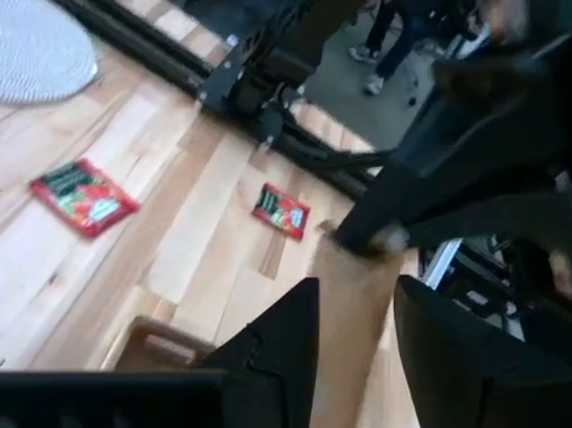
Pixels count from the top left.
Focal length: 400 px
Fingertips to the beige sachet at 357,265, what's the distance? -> about 33mm
